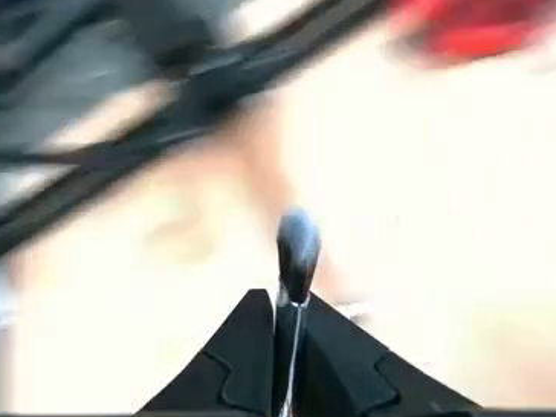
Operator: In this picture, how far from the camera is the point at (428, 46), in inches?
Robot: 20.3 in
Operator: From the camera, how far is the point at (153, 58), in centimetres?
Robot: 52.2 cm
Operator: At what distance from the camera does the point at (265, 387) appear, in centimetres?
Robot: 6.6 cm
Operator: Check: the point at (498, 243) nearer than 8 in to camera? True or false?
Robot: false
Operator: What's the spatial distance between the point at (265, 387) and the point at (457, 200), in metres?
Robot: 0.383 m
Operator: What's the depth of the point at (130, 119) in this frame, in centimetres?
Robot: 68.7 cm
